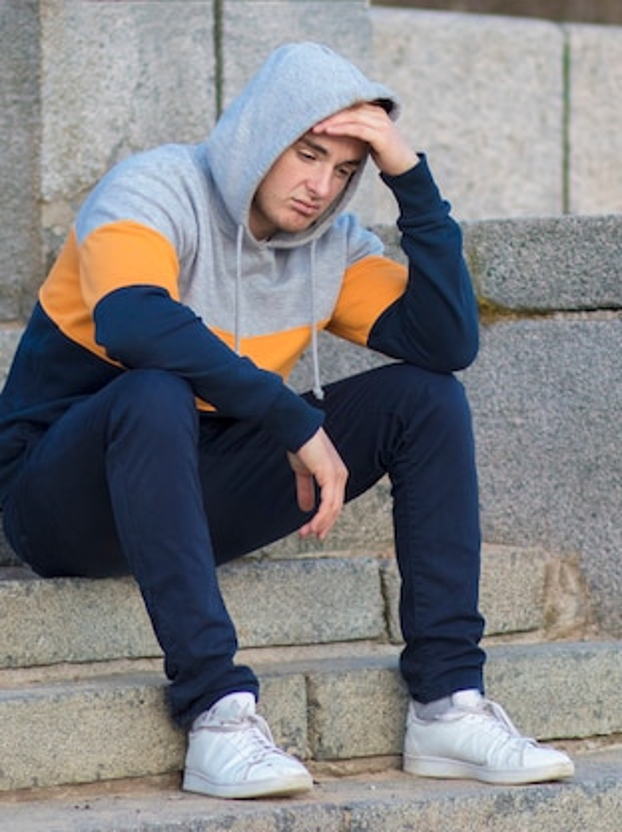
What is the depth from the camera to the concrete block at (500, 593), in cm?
860.2
